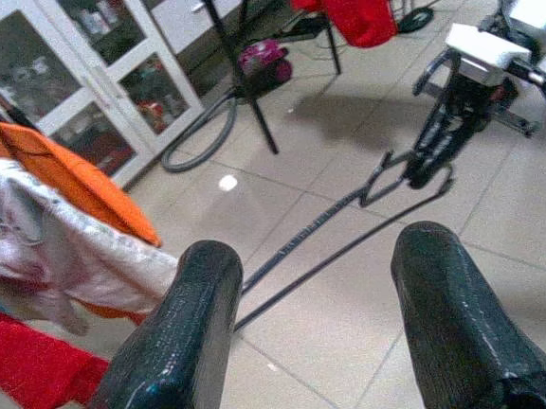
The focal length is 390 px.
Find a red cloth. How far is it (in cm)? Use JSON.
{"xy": [37, 368], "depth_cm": 51.7}
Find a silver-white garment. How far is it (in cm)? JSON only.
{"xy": [47, 255], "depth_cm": 67.9}
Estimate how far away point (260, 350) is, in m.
1.07
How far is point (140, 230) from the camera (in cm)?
75.3
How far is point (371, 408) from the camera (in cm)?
88.9
